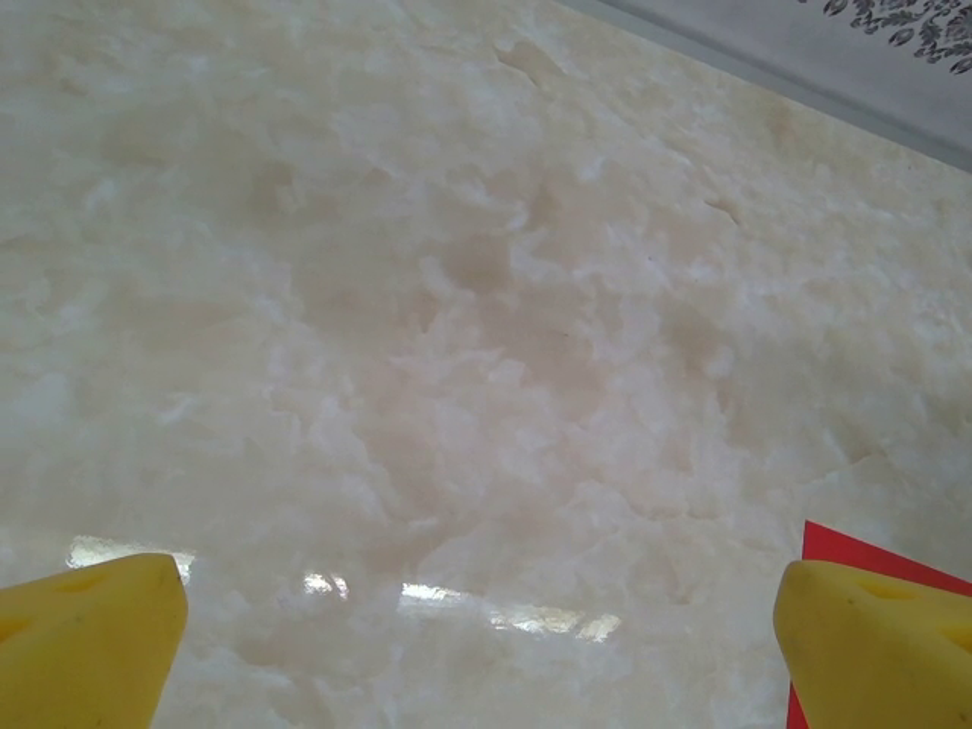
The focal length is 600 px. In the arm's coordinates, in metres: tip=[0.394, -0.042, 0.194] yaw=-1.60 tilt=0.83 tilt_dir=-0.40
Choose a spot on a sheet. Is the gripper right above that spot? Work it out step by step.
Sheet: pixel (874, 550)
Spot straight below the gripper: (325, 565)
Error right in the image: about 0.313 m
Error up in the image: about 0.008 m
Image right, in the arm's axes = (cos(yaw), sin(yaw)) = (cos(-1.60), sin(-1.60)) = (-0.029, -1.000)
Image up, in the arm's axes = (-sin(yaw), cos(yaw)) = (1.000, -0.029)
Move = error right * image right + error up * image up = 0.313 * (-0.029, -1.000) + 0.008 * (1.000, -0.029) = (-0.001, -0.313) m
Goal = tip + move = (0.394, -0.042) + (-0.001, -0.313) = (0.393, -0.355) m
Length of the move = sqrt((-0.001)^2 + (-0.313)^2) = 0.313 m
Lined up (within 0.02 m)? 0.313 >= 0.02, so no
